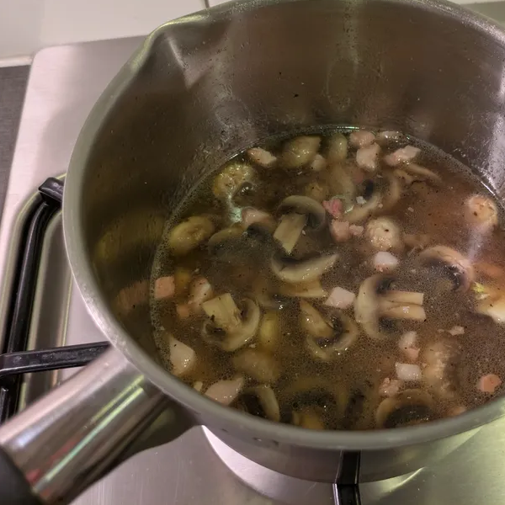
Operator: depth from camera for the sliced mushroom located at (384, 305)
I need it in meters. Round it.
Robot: It's 0.37 m away.
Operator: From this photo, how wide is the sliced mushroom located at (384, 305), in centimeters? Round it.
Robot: Probably around 3 cm.
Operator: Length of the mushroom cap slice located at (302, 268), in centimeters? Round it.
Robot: Around 3 cm long.
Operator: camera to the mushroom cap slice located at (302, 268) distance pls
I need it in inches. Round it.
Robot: It's about 15 in away.
